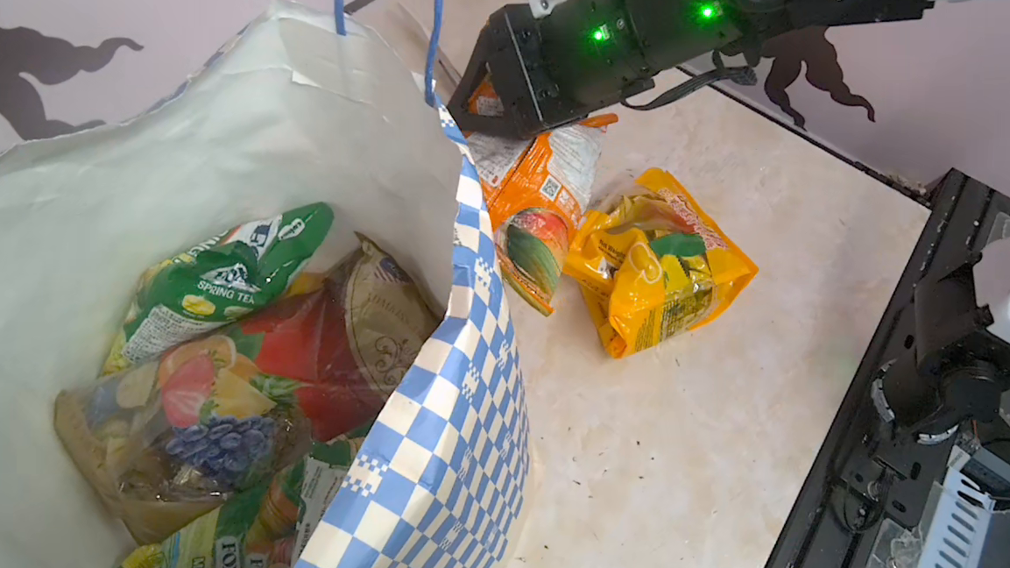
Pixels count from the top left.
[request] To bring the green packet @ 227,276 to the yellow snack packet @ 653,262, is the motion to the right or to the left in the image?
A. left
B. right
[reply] B. right
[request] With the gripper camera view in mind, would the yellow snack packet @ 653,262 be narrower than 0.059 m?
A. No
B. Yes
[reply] A. No
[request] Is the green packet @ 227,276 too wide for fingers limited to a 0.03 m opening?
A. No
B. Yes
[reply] B. Yes
